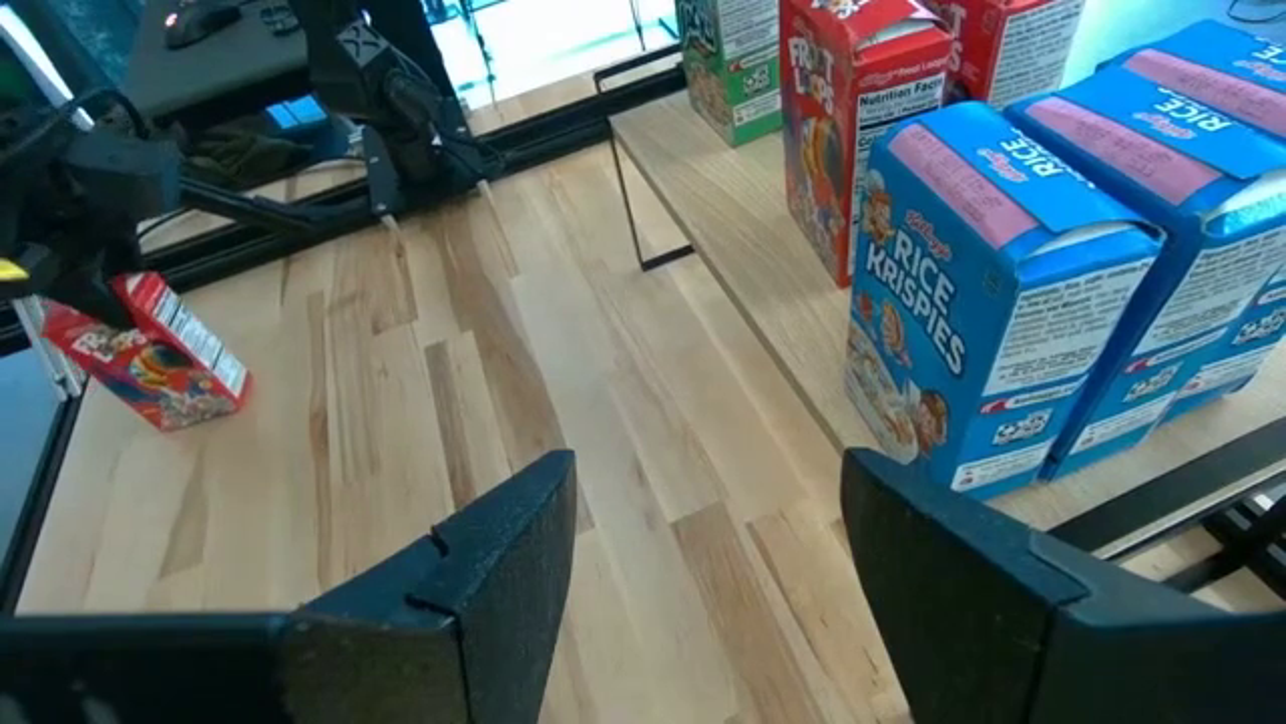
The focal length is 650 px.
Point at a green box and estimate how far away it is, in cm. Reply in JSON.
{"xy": [712, 63], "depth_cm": 39.6}
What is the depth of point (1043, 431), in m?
0.206
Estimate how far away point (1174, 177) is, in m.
0.159
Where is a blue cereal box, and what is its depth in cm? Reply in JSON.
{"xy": [1007, 254], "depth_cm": 15.5}
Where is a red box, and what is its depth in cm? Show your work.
Position in the image: (163, 363)
Opposite edges: (113, 390), (184, 308)
Apparent size = √((184 − 113)² + (390 − 308)²) = 108 px
True size ≈ 8.2 cm
Distance = focal length × true size ÷ apparent size = 650 × 8.2 ÷ 108 = 49.4 cm
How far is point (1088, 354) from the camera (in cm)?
17.8
